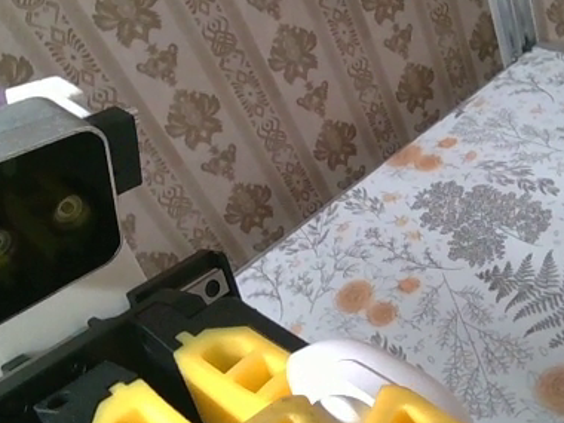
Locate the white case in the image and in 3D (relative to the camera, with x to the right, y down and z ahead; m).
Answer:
(358,383), at (0.015, 0.033, 0.110)

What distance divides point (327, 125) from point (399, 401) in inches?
26.79

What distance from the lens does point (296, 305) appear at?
1.964 ft

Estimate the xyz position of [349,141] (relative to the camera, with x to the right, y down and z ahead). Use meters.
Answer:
(0.091, -0.094, 0.774)

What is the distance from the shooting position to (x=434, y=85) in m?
0.803

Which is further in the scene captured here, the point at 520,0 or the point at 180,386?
the point at 520,0

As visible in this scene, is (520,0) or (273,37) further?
(520,0)

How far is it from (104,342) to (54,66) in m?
0.491

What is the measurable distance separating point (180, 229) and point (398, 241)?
0.877ft

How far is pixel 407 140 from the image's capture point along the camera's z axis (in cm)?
81.9

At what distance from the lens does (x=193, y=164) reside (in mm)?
688

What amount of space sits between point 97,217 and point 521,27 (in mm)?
811

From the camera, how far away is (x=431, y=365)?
1.557ft

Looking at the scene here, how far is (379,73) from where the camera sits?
0.756 meters

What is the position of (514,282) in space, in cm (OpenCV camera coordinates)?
(20.6, 6.3, 49.8)

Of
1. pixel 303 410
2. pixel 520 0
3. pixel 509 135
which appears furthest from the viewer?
pixel 520 0

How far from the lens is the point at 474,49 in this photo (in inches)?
32.04

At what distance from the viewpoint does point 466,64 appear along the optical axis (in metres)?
0.817
